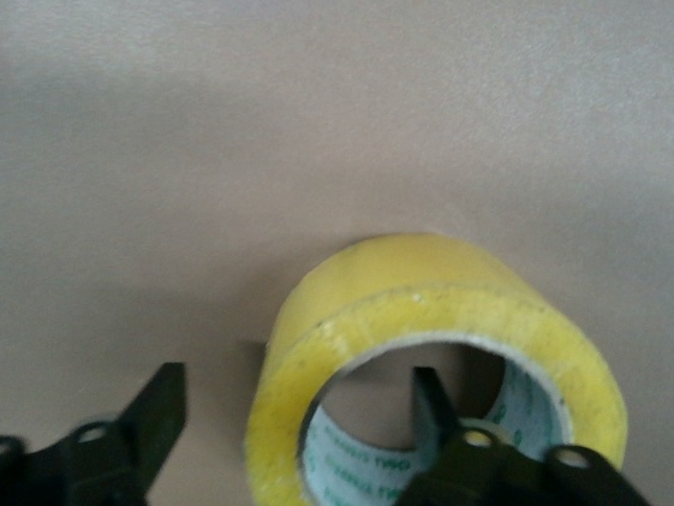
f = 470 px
[request] Compute the displacement from the fingertips to the tape at (x=403, y=290) in the end-effector frame. Use millimetres. Use a full sentence.
[reply] In the tool frame, the tape at (x=403, y=290) is offset from the fingertips by 29 mm right, 49 mm up and 43 mm back.
